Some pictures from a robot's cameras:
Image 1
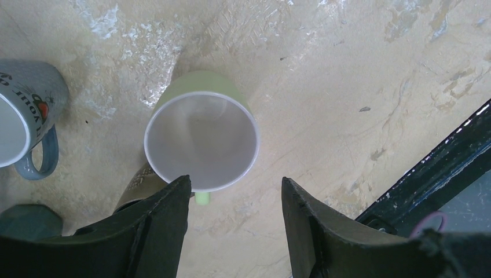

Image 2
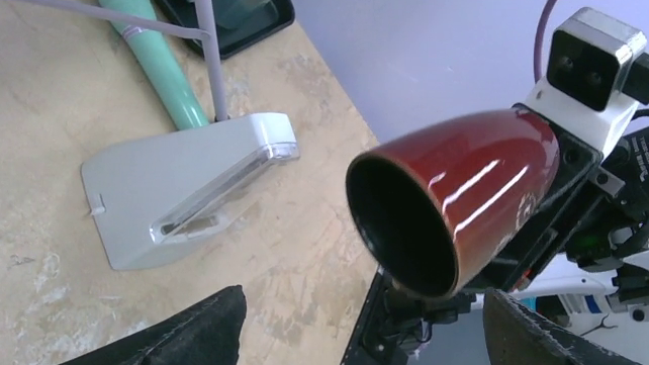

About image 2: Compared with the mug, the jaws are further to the left in the image.
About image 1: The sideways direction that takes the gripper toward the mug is left.
